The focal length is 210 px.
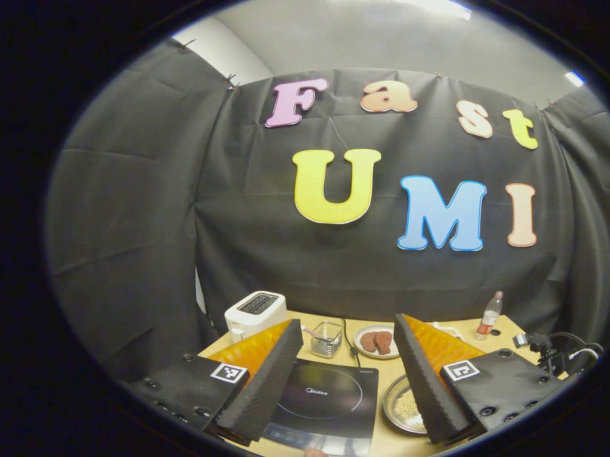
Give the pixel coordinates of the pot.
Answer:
[403, 406]

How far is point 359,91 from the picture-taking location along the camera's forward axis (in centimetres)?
72.3

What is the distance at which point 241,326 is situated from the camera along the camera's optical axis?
0.54 meters

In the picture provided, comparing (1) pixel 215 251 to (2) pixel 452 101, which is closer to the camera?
(2) pixel 452 101

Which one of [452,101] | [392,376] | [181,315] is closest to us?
[392,376]

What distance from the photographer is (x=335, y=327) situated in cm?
64.6

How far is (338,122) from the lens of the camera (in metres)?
0.77

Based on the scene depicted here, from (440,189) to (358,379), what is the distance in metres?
0.81

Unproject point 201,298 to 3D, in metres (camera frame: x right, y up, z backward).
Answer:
(-0.639, -0.458, -1.032)

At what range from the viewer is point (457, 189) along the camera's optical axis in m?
0.62

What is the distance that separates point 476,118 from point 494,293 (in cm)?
94.4

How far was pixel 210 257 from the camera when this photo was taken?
996 mm

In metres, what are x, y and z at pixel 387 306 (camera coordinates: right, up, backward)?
(0.343, -0.384, -0.759)

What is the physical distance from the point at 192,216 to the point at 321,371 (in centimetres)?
98.0

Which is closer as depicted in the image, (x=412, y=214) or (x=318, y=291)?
(x=412, y=214)

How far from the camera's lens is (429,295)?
27.22 inches

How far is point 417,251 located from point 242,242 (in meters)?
0.79

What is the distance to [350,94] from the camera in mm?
738

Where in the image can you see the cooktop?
(326,400)
